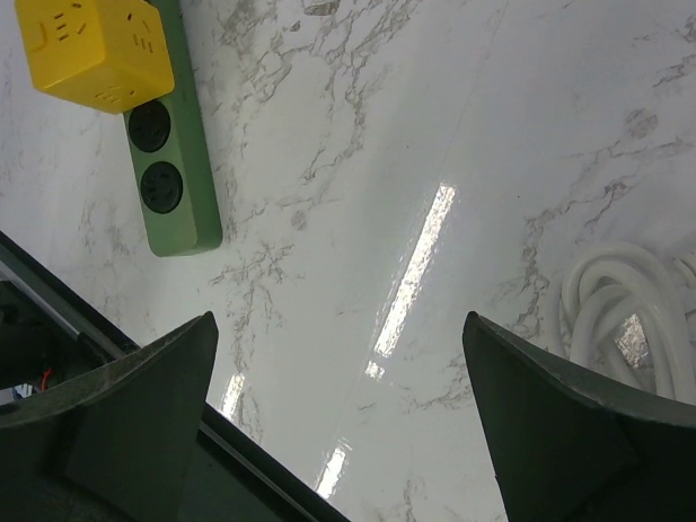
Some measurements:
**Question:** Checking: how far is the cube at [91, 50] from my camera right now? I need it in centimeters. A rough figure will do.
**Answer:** 26 centimeters

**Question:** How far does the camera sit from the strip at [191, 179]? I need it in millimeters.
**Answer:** 309 millimeters

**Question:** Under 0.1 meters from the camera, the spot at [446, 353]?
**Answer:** no

